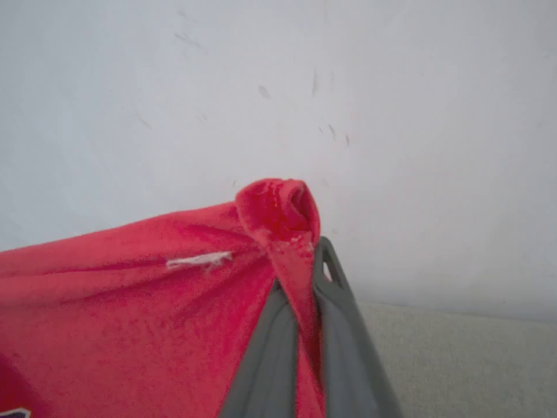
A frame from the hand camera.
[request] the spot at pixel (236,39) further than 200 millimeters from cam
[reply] Yes
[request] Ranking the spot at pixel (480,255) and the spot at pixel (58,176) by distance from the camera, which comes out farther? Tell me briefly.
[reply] The spot at pixel (58,176), by depth.
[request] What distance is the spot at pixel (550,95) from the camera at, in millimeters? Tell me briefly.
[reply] Around 243 millimeters.
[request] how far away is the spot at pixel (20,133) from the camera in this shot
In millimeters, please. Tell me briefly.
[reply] Roughly 565 millimeters from the viewpoint.
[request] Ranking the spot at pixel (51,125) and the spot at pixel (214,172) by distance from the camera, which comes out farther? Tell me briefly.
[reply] The spot at pixel (51,125), it's more distant.
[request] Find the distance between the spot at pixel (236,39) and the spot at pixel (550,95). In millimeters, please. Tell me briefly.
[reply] roughly 332 millimeters
